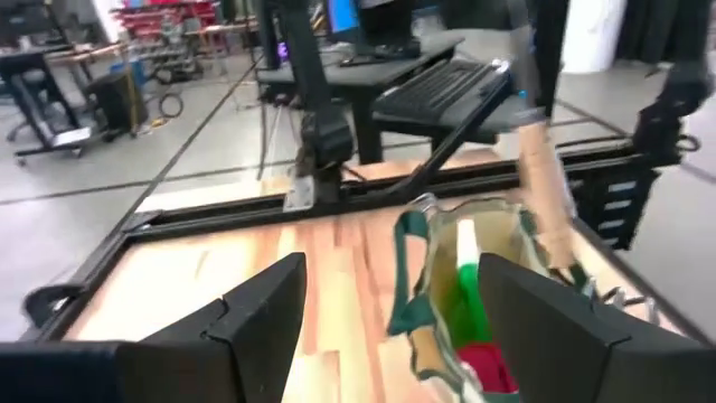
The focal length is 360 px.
How far does the camera sit from the wooden handle at pixel [546, 178]? Roughly is fine.

191 millimeters

Tell me the distance between pixel [226, 36] and the wooden handle at pixel [546, 178]. Roughly is fine.

5805 millimeters

When you look at this photo, can you tell me which of the two, pixel [552, 298] or pixel [226, 36], is positioned farther away from the camera that took it?

pixel [226, 36]

